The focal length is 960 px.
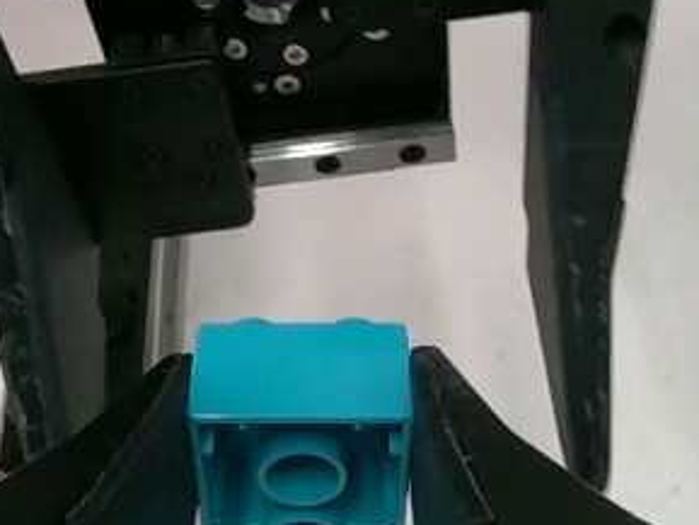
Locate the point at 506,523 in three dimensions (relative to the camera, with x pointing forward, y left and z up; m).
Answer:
(0.081, -0.013, -0.022)

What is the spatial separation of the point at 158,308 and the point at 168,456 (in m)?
0.533

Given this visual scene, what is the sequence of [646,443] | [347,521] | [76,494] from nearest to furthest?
1. [76,494]
2. [347,521]
3. [646,443]

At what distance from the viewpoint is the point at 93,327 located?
202mm

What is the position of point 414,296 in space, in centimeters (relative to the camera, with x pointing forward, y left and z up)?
(56.3, -3.8, -2.0)

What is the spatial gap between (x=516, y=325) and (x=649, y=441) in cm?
10.0

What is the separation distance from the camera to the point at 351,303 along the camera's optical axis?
1.900 feet

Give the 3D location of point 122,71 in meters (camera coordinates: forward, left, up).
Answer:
(0.191, 0.046, 0.038)

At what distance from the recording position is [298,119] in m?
0.222

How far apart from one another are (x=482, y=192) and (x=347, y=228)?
0.298 feet

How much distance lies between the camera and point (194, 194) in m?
0.216

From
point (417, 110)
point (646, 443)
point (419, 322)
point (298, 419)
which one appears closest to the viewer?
point (298, 419)

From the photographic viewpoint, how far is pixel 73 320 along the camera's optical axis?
18.9cm

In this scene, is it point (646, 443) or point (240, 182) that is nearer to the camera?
point (240, 182)

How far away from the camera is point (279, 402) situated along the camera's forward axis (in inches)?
5.20

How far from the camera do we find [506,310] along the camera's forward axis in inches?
20.89

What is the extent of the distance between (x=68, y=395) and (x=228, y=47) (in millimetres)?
80

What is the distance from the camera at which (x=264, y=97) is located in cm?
21.6

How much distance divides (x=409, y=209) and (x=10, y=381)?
0.450 metres

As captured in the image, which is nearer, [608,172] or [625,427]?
[608,172]

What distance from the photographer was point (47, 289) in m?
0.175

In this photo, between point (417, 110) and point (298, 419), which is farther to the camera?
point (417, 110)

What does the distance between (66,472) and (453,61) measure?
613 mm
